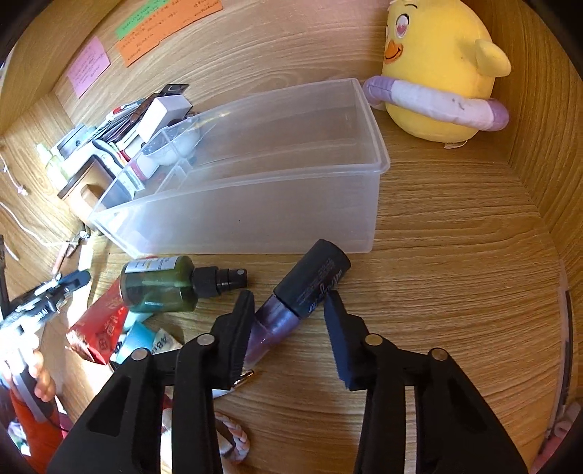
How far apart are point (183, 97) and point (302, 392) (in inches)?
16.72

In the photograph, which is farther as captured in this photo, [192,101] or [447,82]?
[192,101]

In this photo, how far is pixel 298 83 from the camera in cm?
27.5

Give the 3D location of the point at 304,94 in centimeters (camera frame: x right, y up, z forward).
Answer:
(1.8, 15.2, 19.7)

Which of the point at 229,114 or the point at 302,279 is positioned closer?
the point at 302,279

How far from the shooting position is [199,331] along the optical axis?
147 millimetres

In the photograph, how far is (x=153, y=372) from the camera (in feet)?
0.204

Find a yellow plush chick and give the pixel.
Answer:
[437, 69]

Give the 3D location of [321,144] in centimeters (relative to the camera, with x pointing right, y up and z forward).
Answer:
(3.9, 11.2, 23.9)

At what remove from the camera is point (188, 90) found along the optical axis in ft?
0.953

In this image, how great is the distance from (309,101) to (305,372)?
0.240m

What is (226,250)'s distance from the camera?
0.179 meters

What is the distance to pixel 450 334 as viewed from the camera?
0.098m

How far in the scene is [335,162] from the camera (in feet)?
0.700

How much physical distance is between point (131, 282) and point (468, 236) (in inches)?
9.70

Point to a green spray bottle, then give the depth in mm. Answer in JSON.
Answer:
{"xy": [171, 281], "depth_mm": 132}

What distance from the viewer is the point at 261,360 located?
0.124 metres

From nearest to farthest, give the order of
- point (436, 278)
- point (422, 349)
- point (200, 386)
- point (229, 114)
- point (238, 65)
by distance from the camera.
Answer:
1. point (200, 386)
2. point (422, 349)
3. point (436, 278)
4. point (229, 114)
5. point (238, 65)

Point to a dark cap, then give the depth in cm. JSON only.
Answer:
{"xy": [302, 295], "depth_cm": 11.6}

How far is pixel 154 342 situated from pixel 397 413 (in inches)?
6.17
